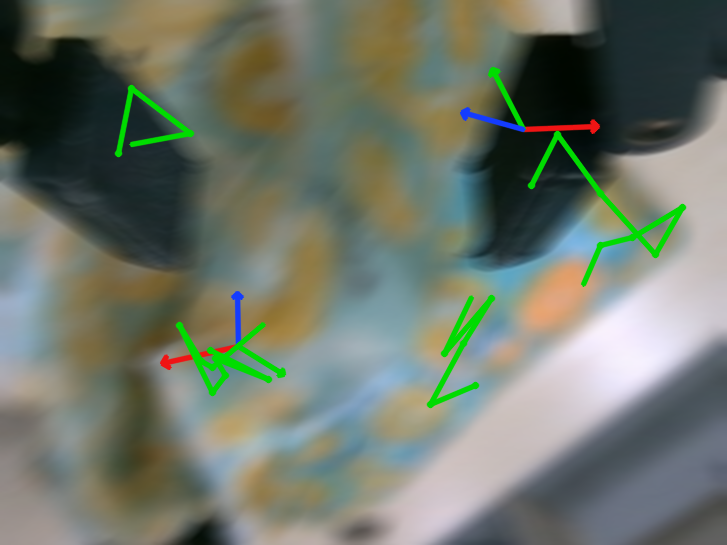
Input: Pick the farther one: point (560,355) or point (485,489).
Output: Point (485,489).
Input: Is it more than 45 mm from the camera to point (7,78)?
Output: Yep.
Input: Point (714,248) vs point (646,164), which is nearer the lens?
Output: Point (646,164).
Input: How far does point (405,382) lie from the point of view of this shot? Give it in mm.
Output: 278 mm.
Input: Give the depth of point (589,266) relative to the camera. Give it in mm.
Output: 267 mm.
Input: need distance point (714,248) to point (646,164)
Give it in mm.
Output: 107 mm.
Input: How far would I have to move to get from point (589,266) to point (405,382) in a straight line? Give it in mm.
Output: 120 mm.
